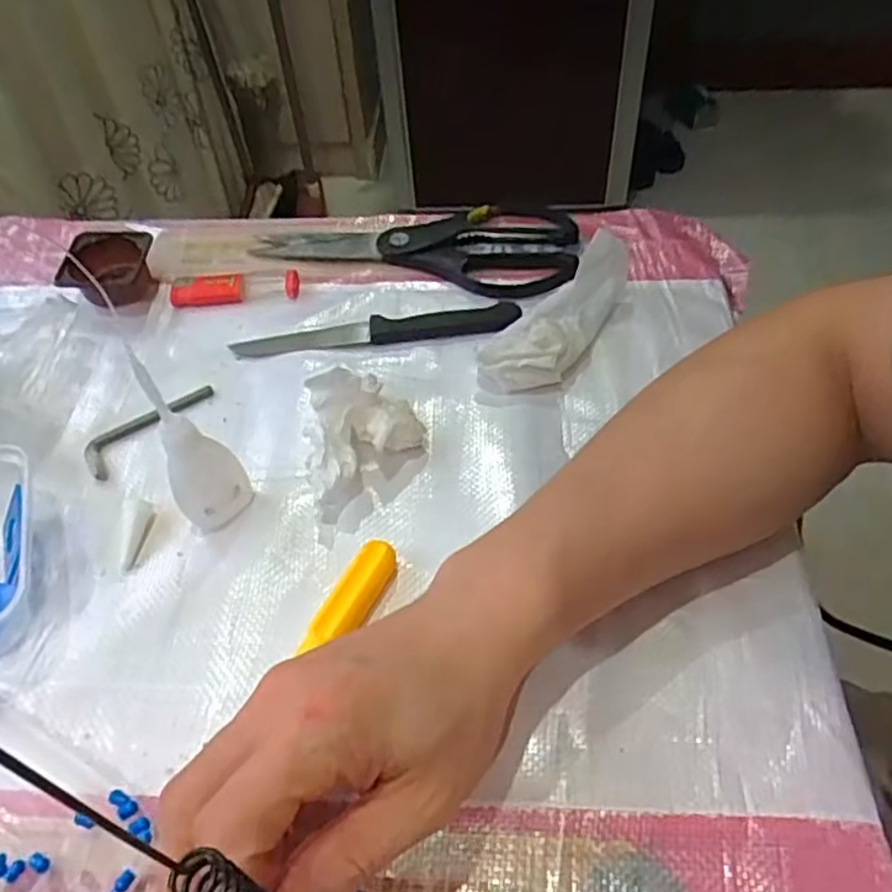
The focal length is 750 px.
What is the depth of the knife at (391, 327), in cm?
46.5
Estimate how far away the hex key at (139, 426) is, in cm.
43.4
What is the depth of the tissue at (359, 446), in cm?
38.4
